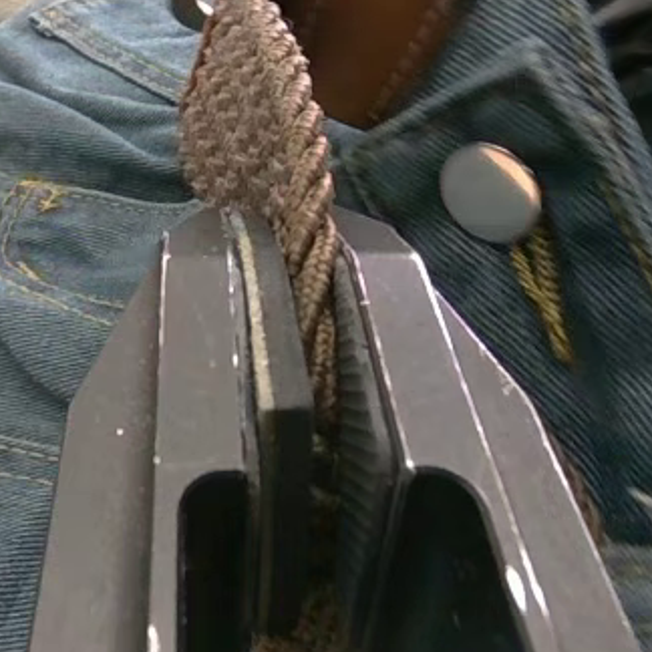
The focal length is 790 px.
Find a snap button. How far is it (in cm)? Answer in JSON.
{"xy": [490, 190], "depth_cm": 11.3}
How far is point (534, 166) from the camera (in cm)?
10.9
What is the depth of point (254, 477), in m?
0.061
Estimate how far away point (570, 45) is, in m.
0.106
